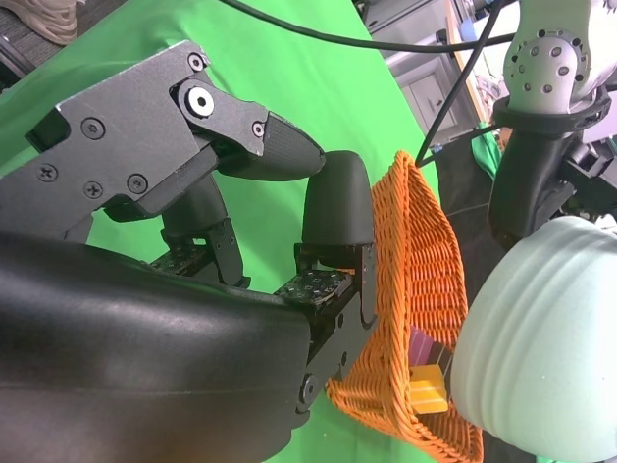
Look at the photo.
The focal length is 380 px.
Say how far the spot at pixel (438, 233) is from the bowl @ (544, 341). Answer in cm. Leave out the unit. 27.3
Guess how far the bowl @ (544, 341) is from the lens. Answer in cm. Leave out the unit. 22.7
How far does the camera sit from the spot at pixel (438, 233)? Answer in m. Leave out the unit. 0.491
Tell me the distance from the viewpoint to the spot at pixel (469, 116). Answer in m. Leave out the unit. 2.079
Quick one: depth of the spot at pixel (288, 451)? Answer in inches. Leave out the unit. 10.5
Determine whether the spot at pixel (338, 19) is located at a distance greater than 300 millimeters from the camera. yep
